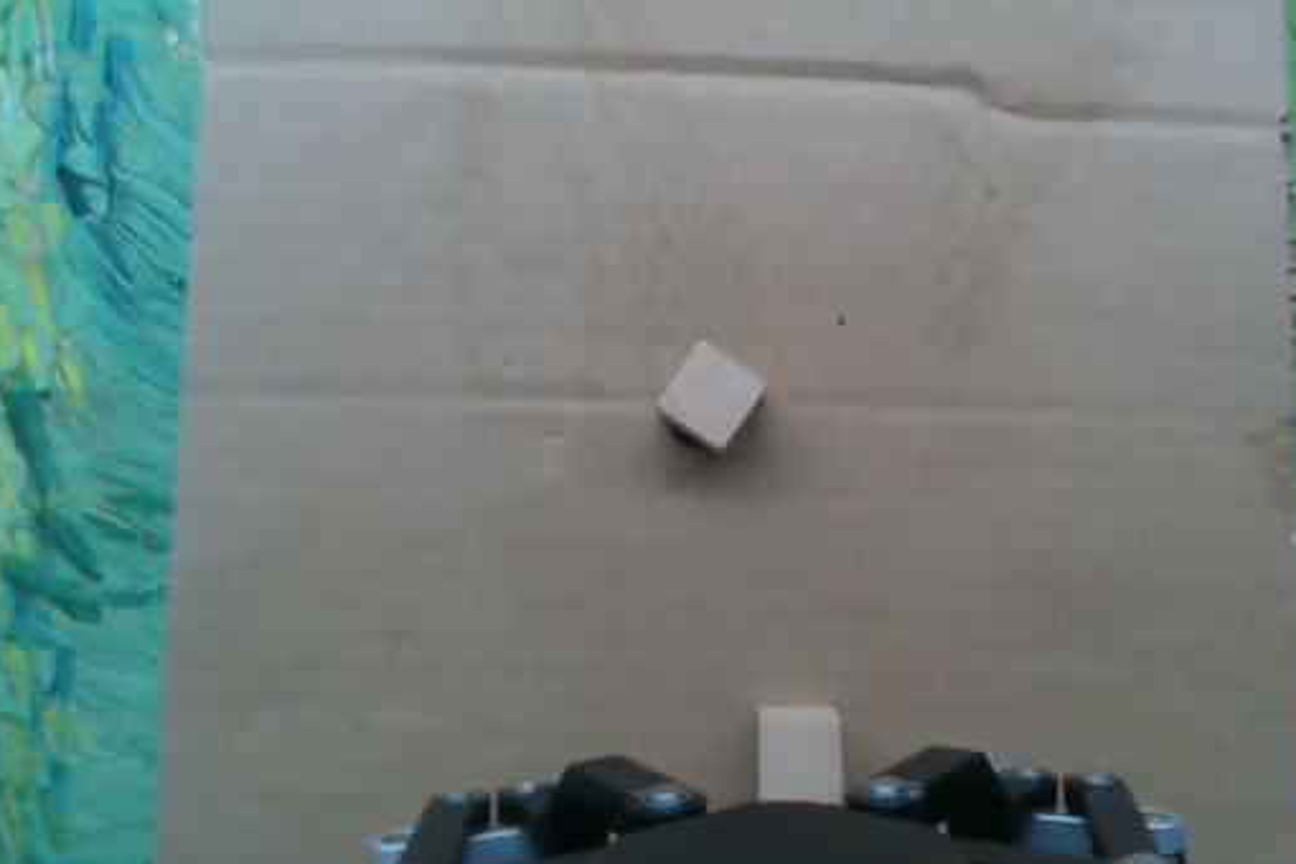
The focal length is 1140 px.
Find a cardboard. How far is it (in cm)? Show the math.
Pixel: (921, 194)
Edge pixels: (181, 457), (1254, 457)
Apparent size = 1254 − 181 = 1073 px
Actual size ≈ 27.3 cm
Depth = focal length × actual size ÷ apparent size = 1140 × 27.3 ÷ 1073 = 29.0 cm
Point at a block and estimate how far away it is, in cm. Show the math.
Pixel: (712, 395)
Edge pixels: (687, 432), (736, 361)
Apparent size = √((736 − 687)² + (432 − 361)²) = 86 px
Actual size ≈ 2.1 cm
Depth = focal length × actual size ÷ apparent size = 1140 × 2.1 ÷ 86 = 27.8 cm
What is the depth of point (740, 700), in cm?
28.8
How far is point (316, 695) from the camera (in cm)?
28.4
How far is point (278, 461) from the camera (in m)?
0.288
